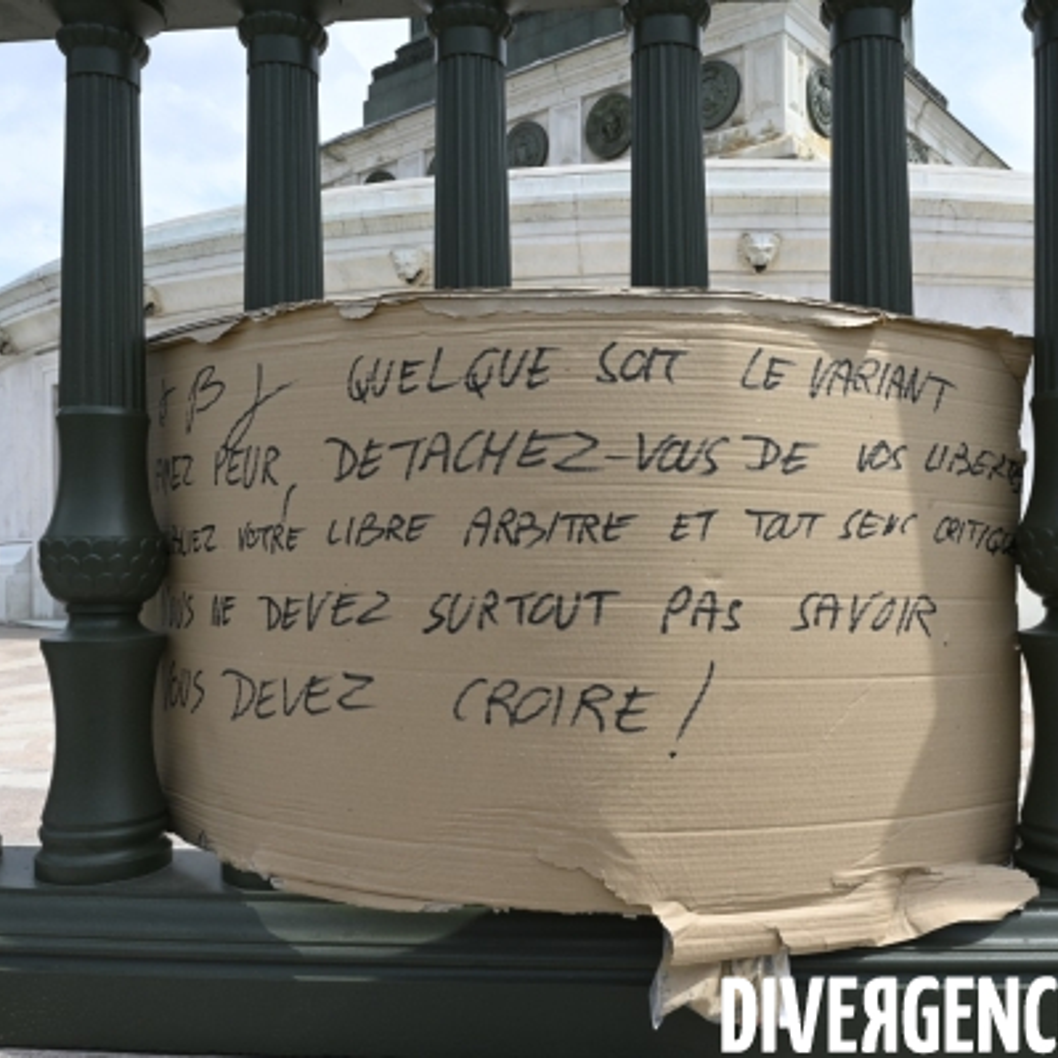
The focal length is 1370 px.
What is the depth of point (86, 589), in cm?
128.7
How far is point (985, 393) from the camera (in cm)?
126.5
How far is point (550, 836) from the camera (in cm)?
118.2
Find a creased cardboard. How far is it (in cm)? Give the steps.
Pixel: (595, 611)
Endpoints: (173, 555), (1016, 658)
Size in pixels = √((1016 - 173)² + (658 - 555)²) = 849 px
Actual size ≈ 74.0 cm
Distance = focal length · actual size / size in pixels = 1370 · 74.0 / 849 = 119.4 cm
